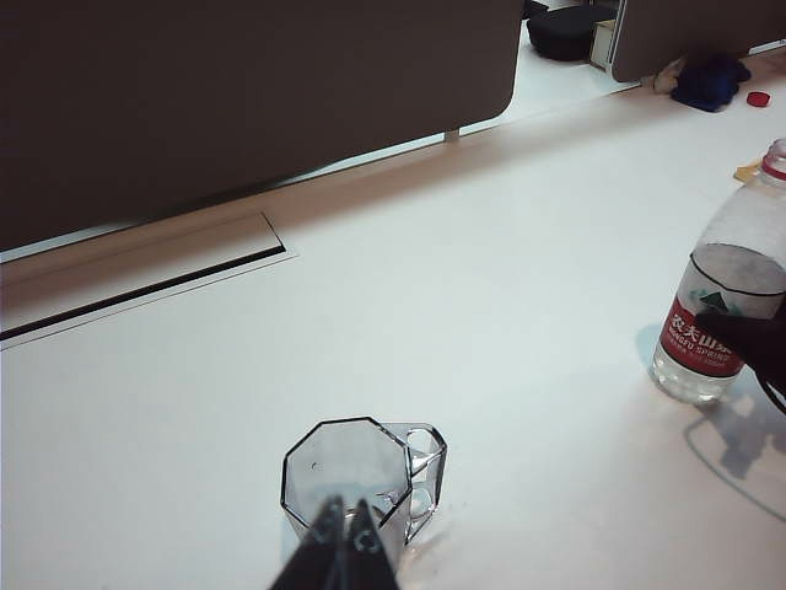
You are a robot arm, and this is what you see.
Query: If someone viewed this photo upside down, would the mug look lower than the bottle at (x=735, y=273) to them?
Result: No.
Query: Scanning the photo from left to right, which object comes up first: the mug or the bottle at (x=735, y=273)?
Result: The mug.
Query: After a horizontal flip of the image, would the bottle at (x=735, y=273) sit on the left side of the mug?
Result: Yes.
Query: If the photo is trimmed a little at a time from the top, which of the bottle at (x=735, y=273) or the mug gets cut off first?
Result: The bottle.
